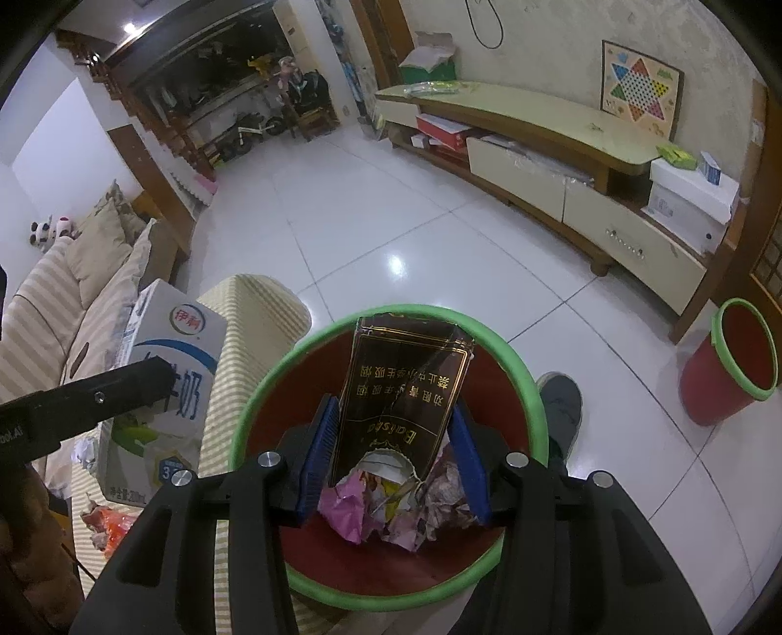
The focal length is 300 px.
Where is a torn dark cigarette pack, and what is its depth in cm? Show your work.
Position in the image: (406, 386)
Edge pixels: (342, 391), (451, 417)
Apparent size = √((451 - 342)² + (417 - 391)²) = 112 px
Real size ≈ 4.3 cm
Depth = focal length × real size / apparent size = 300 × 4.3 / 112 = 11.5 cm
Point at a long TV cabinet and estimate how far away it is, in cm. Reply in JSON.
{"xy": [538, 147], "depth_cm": 71.9}
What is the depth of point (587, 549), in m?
0.047
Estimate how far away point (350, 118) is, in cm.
246.0
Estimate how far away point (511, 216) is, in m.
1.017
